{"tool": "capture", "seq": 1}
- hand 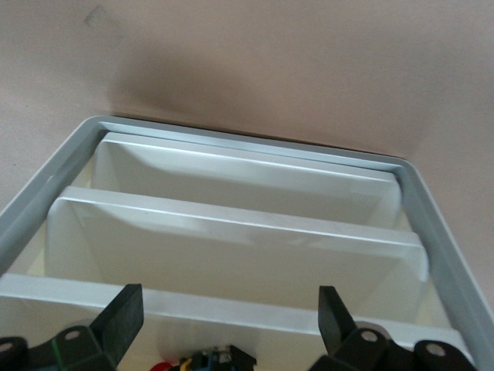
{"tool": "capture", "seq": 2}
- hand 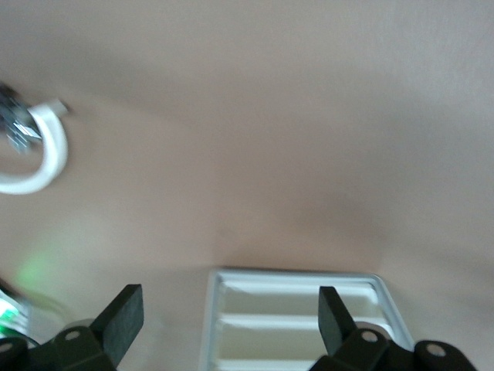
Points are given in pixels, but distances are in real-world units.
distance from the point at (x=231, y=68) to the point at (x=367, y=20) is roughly 0.149 m
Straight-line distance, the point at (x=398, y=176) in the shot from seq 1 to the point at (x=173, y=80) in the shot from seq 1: 0.204 m.
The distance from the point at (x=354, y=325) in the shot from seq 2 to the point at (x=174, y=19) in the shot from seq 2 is 0.320 m.
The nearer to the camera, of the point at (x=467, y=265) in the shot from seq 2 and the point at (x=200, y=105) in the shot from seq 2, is the point at (x=200, y=105) in the shot from seq 2.
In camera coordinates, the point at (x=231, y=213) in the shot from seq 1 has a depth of 0.208 m.
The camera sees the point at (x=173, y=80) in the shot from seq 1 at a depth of 0.235 m.
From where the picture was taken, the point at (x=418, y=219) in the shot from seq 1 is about 0.223 m away.
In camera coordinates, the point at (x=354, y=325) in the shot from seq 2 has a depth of 0.117 m.
